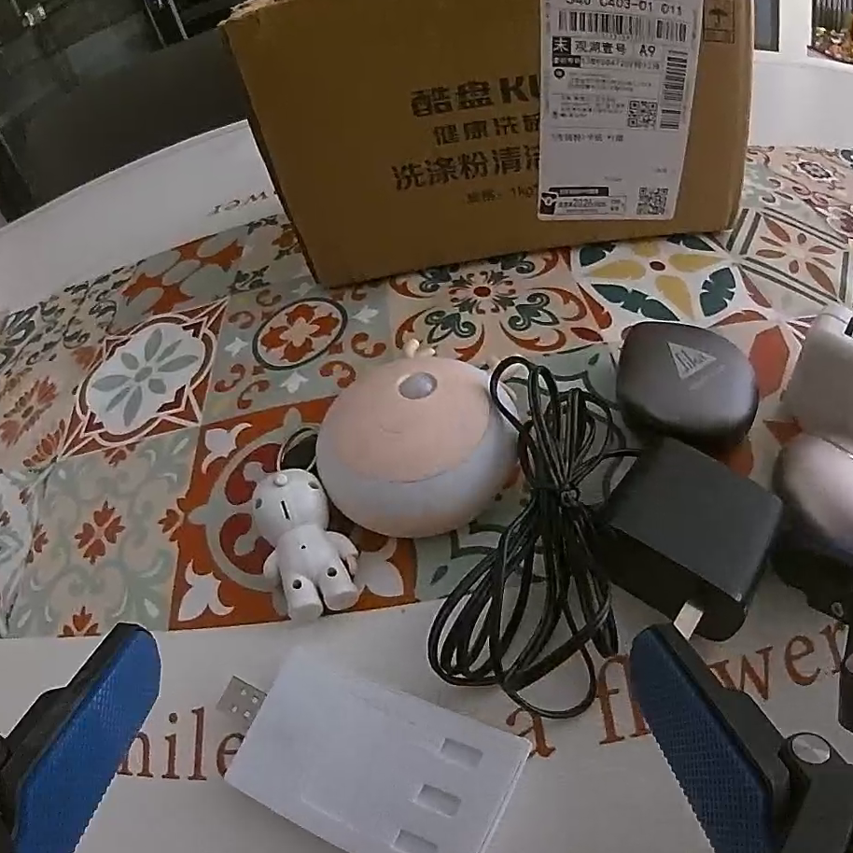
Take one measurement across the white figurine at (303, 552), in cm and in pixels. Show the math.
Physical span ≈ 4.9 cm
Edge pixels: (264, 479), (336, 611)
Span in pixels = sqrt((336 - 264)^2 + (611 - 479)^2) = 150 px
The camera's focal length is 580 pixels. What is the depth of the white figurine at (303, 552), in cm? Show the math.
Depth = focal length * physical span / span in pixels = 580 * 4.9 / 150 = 18.9 cm
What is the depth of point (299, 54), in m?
0.184
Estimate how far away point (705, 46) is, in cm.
17.2
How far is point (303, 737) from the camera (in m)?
0.146
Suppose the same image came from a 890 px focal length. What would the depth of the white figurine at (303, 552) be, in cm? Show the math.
Depth = focal length * physical span / span in pixels = 890 * 4.9 / 150 = 29.1 cm
